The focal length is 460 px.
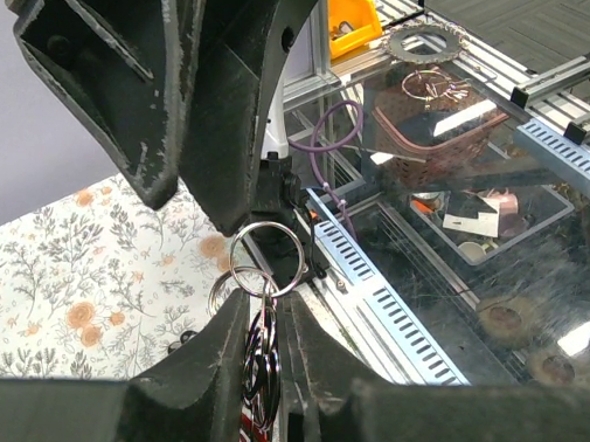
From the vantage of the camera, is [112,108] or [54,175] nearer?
[112,108]

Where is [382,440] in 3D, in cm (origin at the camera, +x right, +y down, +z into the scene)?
(0.6, 1.5, 3.1)

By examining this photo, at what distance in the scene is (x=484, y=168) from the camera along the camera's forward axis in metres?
0.70

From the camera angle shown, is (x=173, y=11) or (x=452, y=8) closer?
(x=173, y=11)

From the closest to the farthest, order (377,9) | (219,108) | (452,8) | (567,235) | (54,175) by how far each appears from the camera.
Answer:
(219,108) < (567,235) < (54,175) < (377,9) < (452,8)

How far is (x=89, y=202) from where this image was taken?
733 millimetres

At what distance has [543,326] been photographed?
0.53 m

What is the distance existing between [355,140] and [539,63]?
2037 millimetres

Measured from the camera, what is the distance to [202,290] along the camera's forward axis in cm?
60.3

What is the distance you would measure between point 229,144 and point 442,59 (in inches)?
32.95

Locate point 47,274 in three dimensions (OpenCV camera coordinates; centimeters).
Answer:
(-36.7, 7.9, 64.7)

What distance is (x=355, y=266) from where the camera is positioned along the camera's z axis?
60.5 centimetres

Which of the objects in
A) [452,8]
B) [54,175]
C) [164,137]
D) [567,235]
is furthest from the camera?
[452,8]

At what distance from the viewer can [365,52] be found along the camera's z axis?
3.045 ft

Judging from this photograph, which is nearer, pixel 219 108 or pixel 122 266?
pixel 219 108

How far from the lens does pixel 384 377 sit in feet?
1.67

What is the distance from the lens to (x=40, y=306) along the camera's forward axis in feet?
2.01

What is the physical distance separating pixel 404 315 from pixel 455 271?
0.09m

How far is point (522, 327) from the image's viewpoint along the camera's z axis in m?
0.53

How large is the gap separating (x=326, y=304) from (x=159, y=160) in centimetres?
47.5

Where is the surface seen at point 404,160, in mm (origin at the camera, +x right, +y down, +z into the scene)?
(170, -93, 723)

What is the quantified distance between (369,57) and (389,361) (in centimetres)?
62.4

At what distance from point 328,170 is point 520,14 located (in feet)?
8.24
